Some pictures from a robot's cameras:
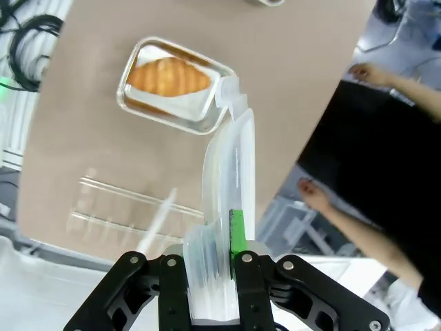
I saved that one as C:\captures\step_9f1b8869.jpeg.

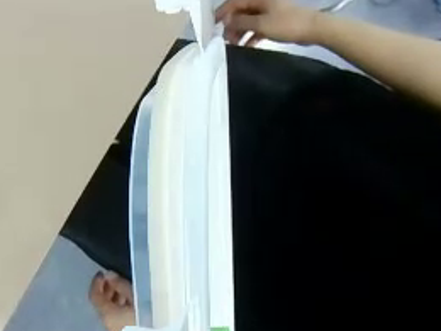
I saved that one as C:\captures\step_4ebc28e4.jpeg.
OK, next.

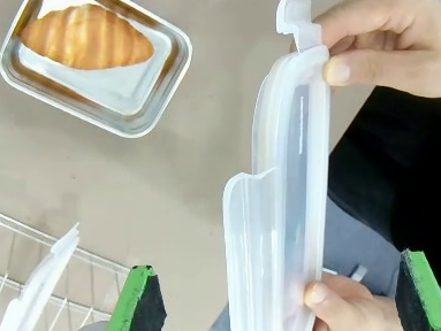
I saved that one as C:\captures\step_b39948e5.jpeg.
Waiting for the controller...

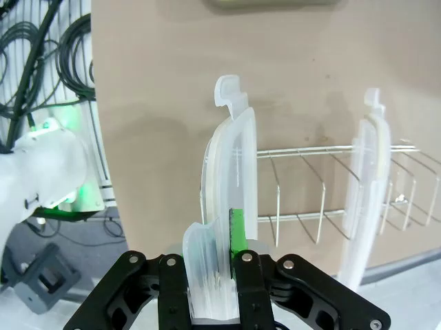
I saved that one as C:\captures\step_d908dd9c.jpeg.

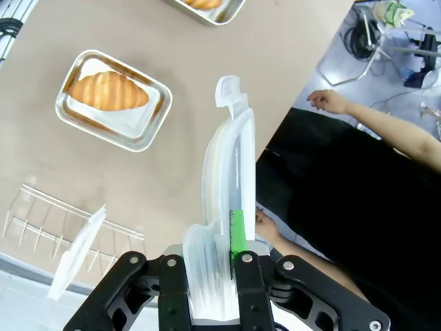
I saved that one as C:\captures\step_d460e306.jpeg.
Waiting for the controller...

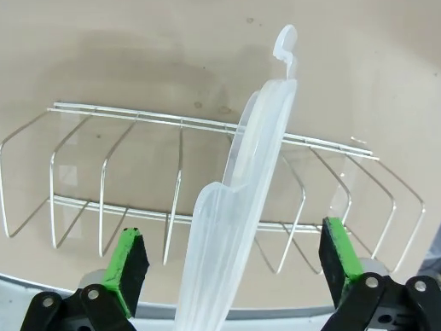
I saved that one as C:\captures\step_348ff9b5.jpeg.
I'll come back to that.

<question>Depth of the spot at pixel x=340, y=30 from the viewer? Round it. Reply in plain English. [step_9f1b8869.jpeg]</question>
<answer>The image puts the spot at pixel x=340, y=30 at a depth of 0.5 m.</answer>
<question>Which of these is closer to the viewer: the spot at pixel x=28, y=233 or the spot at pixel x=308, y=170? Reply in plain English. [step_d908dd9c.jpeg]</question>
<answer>Checking the spot at pixel x=28, y=233 against the spot at pixel x=308, y=170, the one with less depth is the spot at pixel x=308, y=170.</answer>
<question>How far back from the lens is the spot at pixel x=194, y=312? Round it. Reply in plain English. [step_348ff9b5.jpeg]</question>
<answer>Relative to the camera, the spot at pixel x=194, y=312 sits at a depth of 0.1 m.</answer>
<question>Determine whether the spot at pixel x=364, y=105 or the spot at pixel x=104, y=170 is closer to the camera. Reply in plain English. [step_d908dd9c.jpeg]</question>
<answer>The nearer to the camera, of the spot at pixel x=364, y=105 and the spot at pixel x=104, y=170, is the spot at pixel x=364, y=105.</answer>
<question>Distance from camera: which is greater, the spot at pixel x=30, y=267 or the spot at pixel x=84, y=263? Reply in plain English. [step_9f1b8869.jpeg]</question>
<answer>Of the spot at pixel x=30, y=267 and the spot at pixel x=84, y=263, the camera is farther from the spot at pixel x=84, y=263.</answer>
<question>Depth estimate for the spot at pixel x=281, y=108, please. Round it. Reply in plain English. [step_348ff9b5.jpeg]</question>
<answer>Seen from the camera, the spot at pixel x=281, y=108 lies at a depth of 0.1 m.</answer>
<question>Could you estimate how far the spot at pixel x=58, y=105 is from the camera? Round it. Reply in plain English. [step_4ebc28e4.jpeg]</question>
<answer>The distance from the camera to the spot at pixel x=58, y=105 is 0.5 m.</answer>
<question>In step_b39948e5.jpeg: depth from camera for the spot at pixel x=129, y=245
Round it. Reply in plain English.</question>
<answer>The image puts the spot at pixel x=129, y=245 at a depth of 0.6 m.</answer>
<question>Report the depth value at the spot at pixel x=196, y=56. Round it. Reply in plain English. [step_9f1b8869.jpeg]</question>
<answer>Seen from the camera, the spot at pixel x=196, y=56 lies at a depth of 0.4 m.</answer>
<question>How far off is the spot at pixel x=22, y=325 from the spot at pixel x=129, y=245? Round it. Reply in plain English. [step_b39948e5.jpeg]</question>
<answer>As the crow flies, the spot at pixel x=129, y=245 to the spot at pixel x=22, y=325 is 0.2 m.</answer>
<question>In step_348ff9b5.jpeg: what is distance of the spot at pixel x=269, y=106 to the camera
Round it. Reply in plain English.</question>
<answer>The distance from the camera to the spot at pixel x=269, y=106 is 0.1 m.</answer>
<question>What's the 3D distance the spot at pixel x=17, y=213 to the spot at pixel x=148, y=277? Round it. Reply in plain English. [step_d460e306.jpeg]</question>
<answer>The vector from the spot at pixel x=17, y=213 to the spot at pixel x=148, y=277 has a length of 0.5 m.</answer>
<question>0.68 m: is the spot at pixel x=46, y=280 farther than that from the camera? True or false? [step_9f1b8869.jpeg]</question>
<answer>True.</answer>
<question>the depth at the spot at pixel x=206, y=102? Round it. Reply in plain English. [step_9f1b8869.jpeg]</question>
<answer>The distance between the lens and the spot at pixel x=206, y=102 is 0.5 m.</answer>
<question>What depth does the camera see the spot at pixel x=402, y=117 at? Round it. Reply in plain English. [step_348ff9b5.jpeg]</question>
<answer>The z-distance from the camera to the spot at pixel x=402, y=117 is 0.3 m.</answer>
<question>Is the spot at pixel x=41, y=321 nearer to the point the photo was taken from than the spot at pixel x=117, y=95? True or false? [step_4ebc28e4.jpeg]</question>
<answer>False.</answer>
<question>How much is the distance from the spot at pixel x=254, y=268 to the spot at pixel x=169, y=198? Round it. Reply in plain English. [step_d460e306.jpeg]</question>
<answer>The Euclidean distance from the spot at pixel x=254, y=268 to the spot at pixel x=169, y=198 measures 0.5 m.</answer>
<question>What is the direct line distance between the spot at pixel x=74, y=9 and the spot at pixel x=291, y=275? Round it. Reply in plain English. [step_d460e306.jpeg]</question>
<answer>The direct distance between the spot at pixel x=74, y=9 and the spot at pixel x=291, y=275 works out to 0.5 m.</answer>
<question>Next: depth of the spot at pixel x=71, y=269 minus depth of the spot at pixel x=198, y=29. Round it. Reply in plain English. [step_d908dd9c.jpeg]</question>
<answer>Behind the spot at pixel x=198, y=29, at a greater camera distance, sits the spot at pixel x=71, y=269, by 1.2 m.</answer>
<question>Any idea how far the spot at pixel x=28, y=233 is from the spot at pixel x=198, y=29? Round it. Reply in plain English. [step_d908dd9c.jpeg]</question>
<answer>Between the spot at pixel x=28, y=233 and the spot at pixel x=198, y=29, the distance is 2.0 m.</answer>
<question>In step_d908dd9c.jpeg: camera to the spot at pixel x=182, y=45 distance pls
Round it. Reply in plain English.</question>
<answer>The z-distance from the camera to the spot at pixel x=182, y=45 is 0.3 m.</answer>
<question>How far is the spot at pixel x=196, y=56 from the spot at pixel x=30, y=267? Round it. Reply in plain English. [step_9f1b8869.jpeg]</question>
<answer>As the crow flies, the spot at pixel x=196, y=56 to the spot at pixel x=30, y=267 is 1.7 m.</answer>
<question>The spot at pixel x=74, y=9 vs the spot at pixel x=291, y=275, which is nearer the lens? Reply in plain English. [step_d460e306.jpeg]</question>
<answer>From the camera's viewpoint, the closer of the spot at pixel x=74, y=9 and the spot at pixel x=291, y=275 is the spot at pixel x=291, y=275.</answer>
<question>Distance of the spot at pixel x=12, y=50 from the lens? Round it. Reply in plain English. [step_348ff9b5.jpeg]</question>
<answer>From the lens, the spot at pixel x=12, y=50 is about 0.2 m away.</answer>
